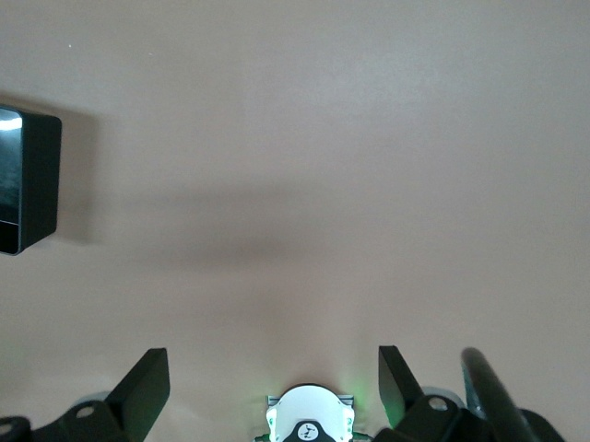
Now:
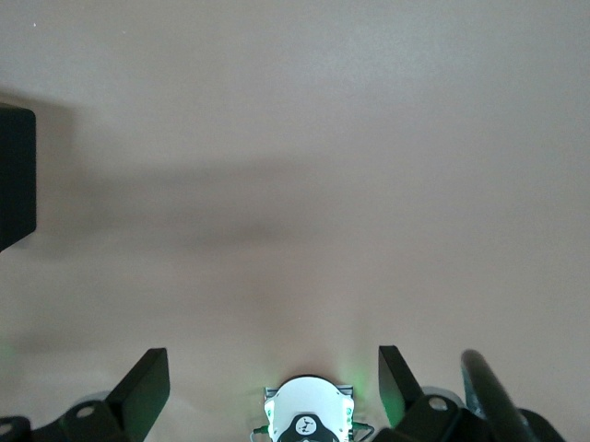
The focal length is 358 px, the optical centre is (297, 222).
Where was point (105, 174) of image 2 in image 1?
[124, 183]
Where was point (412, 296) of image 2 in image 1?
[412, 307]
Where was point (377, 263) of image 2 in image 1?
[379, 275]
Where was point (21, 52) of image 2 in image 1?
[56, 70]
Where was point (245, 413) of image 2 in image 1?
[247, 422]
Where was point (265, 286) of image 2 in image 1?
[271, 295]
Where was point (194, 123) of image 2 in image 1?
[211, 138]
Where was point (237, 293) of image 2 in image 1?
[243, 300]
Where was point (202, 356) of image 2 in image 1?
[206, 363]
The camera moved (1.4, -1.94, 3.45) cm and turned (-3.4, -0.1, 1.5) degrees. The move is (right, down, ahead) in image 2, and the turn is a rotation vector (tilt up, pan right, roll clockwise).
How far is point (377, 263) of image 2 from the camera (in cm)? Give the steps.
Match in image 1: (379, 275)
Lens distortion: small
Without the rotation = (379, 275) rotated by (3.4, 0.1, -1.5) degrees = (380, 251)
Shift in y = 251 - 263 = -12 px
Pixels from centre = 251 - 222 = 29 px
Depth = (focal length × move down - pixels from centre × move ahead) / shift = (358 × (-1.94) - 29 × 3.45) / (-12) = (-694.52 - 100.05) / (-12) = -794.57 / (-12) = 66.2 cm
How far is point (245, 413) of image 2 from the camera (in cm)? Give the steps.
Match in image 1: (247, 422)
Lens distortion: small
Without the rotation = (247, 422) rotated by (3.4, 0.1, -1.5) degrees = (254, 396)
Shift in y = 396 - 413 = -17 px
Pixels from centre = 396 - 222 = 174 px
Depth = (focal length × move down - pixels from centre × move ahead) / shift = (358 × (-1.94) - 174 × 3.45) / (-17) = (-694.52 - 600.3) / (-17) = -1294.82 / (-17) = 76.2 cm
